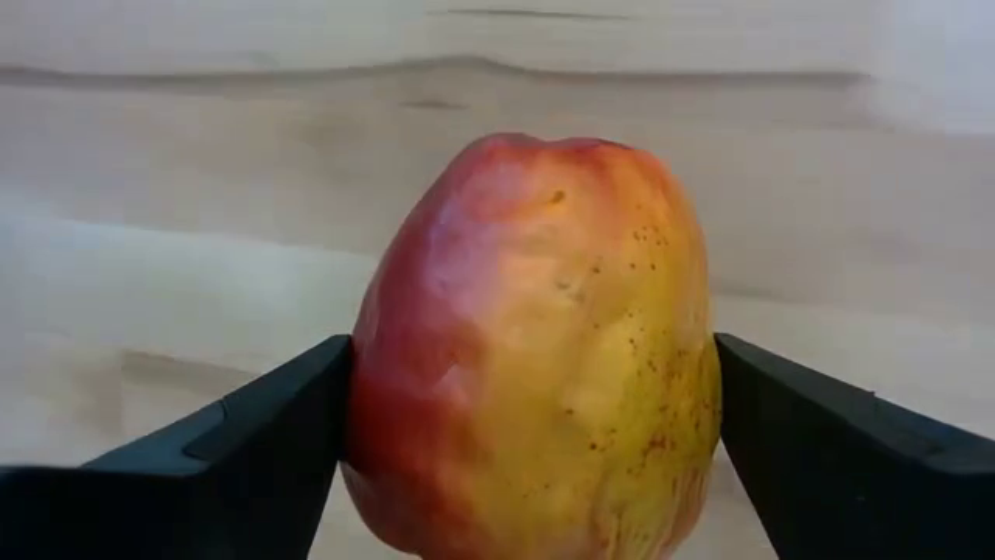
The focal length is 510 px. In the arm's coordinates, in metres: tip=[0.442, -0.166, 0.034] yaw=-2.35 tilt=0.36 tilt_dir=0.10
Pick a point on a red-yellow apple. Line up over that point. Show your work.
Red-yellow apple: at (529, 358)
Spot straight below the gripper: (544, 365)
Gap right in the image ~ 0.003 m
Gap up in the image ~ 0.010 m
Image right, in the arm's axes = (cos(yaw), sin(yaw)) = (cos(-2.35), sin(-2.35)) = (-0.703, -0.711)
Image up, in the arm's axes = (-sin(yaw), cos(yaw)) = (0.711, -0.703)
Move = gap right * image right + gap up * image up = 0.003 * (-0.703, -0.711) + 0.010 * (0.711, -0.703) = (0.005, -0.009) m
Goal = tip + move = (0.442, -0.166) + (0.005, -0.009) = (0.447, -0.175) m
Length of the move = sqrt(0.005**2 + (-0.009)**2) = 0.010 m
Lined up before moving (within 0.02 m)? 0.010 < 0.02, so yes
